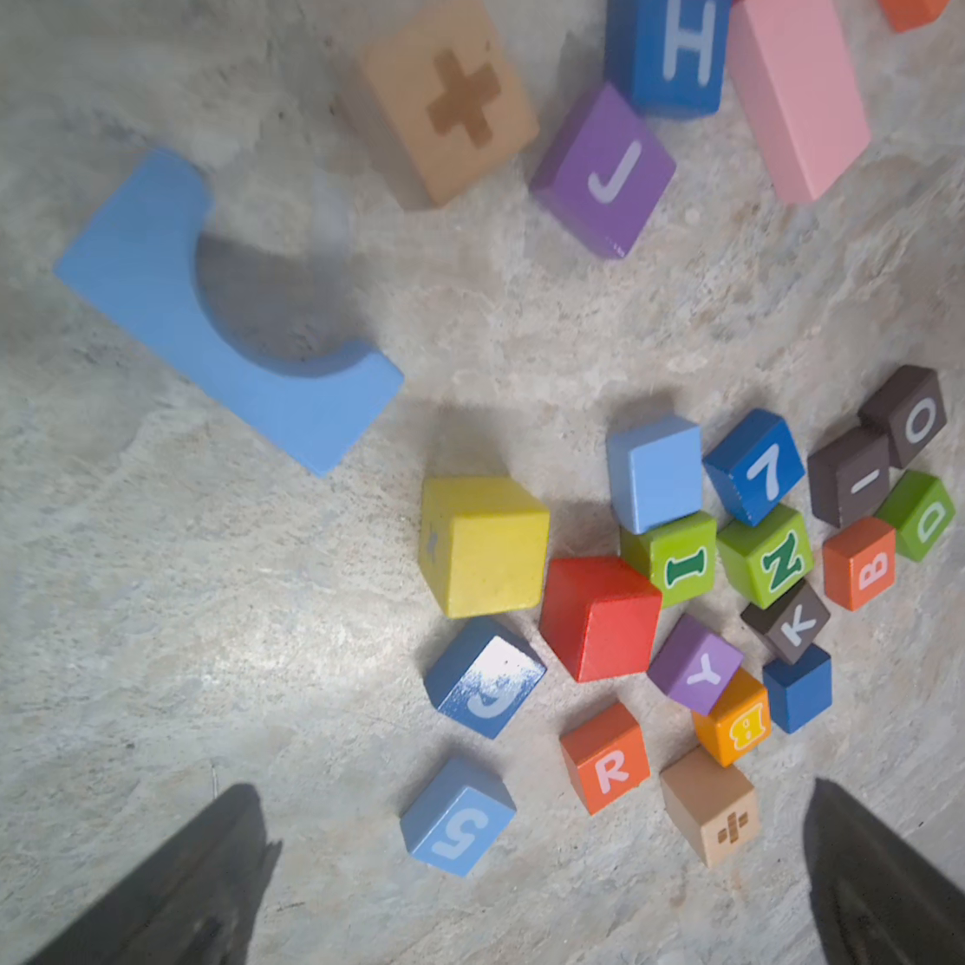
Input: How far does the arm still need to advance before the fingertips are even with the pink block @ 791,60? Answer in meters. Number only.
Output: 0.135
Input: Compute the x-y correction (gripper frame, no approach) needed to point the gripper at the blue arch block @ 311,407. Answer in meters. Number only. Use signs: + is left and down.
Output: (0.048, -0.043)
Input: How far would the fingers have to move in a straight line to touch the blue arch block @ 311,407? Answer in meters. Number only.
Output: 0.085
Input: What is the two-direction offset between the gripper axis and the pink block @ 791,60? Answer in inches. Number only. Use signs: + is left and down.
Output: (-2.9, -4.4)
